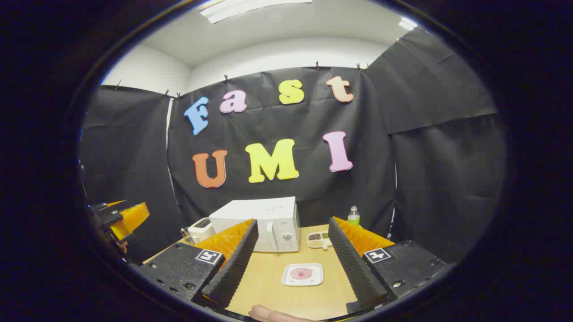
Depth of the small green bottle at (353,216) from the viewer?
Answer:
About 64 cm
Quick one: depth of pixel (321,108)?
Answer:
About 104 cm
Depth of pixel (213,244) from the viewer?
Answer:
About 9 cm
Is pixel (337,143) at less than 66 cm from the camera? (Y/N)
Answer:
N
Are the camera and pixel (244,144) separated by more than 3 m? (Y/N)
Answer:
N
